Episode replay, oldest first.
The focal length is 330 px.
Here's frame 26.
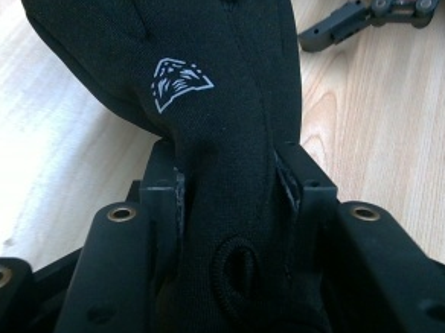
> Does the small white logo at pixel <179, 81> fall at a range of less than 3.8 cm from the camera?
no
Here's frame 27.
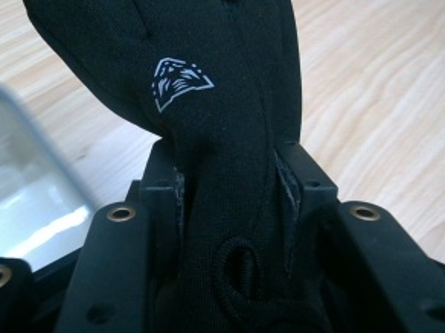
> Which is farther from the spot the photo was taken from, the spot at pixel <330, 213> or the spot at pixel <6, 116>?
the spot at pixel <6, 116>
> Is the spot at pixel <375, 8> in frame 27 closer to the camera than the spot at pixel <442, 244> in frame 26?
no
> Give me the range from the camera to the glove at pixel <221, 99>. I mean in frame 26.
about 9.2 cm
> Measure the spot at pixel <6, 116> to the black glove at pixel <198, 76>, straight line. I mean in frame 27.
about 23.2 cm
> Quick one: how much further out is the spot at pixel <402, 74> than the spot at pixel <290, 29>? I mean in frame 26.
about 12.9 cm
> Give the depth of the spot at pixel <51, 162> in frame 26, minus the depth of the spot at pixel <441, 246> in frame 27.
-11.4 cm
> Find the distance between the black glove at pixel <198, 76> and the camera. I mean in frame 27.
about 9.3 cm
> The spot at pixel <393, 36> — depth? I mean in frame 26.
about 26.7 cm
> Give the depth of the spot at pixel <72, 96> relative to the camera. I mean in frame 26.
about 17.0 cm
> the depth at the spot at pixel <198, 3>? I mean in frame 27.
about 9.7 cm
